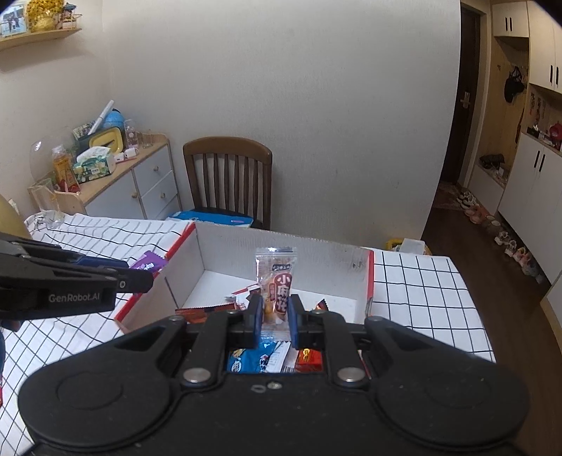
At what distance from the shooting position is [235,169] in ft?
3.65

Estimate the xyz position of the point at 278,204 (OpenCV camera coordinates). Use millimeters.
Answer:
(11, -167, 1230)

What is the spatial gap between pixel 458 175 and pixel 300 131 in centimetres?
241.6

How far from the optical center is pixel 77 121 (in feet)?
2.63

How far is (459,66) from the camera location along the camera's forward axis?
0.68 metres

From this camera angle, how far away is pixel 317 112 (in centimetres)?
94.2

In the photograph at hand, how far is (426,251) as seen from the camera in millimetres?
1136

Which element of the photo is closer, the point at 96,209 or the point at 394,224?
the point at 96,209

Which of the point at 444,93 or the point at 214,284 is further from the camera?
the point at 444,93

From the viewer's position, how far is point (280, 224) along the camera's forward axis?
4.255ft

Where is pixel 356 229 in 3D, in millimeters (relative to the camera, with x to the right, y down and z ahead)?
(397, -52, 1248)

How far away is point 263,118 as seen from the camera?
0.99 m

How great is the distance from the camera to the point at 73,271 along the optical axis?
4.25 inches

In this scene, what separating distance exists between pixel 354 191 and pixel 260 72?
2.145 ft

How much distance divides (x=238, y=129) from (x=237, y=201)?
32.7 centimetres

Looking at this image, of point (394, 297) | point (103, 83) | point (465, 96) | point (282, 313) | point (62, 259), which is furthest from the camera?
point (465, 96)

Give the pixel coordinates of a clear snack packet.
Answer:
(276,280)

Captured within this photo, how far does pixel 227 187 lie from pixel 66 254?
3.443 feet
